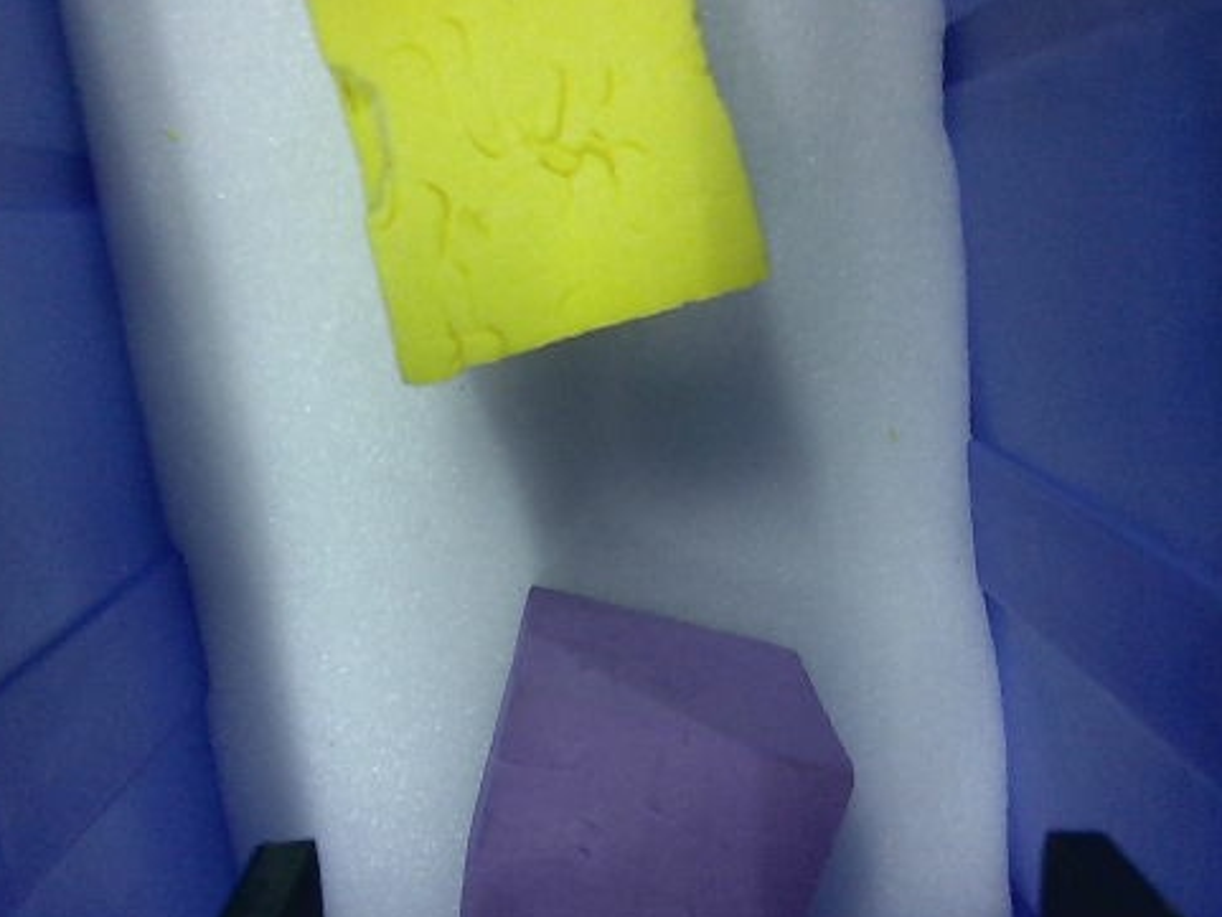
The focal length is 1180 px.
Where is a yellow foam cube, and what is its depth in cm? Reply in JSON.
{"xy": [539, 135], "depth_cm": 17.3}
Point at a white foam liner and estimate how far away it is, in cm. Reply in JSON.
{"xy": [270, 468], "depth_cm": 24.4}
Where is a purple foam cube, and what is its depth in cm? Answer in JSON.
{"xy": [638, 842], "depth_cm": 19.8}
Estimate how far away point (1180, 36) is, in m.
0.15
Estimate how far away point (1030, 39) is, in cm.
19.3
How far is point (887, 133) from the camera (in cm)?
23.2
